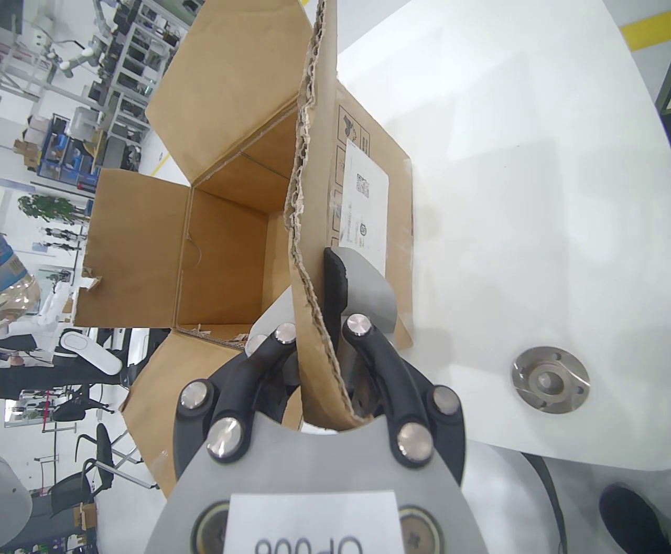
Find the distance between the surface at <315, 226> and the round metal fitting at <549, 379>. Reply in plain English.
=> About 24.6 cm, straight-line.
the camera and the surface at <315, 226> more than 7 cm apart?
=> Yep
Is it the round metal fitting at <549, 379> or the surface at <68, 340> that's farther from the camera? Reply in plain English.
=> I'd go with the surface at <68, 340>.
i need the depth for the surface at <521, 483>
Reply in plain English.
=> About 41.4 cm.
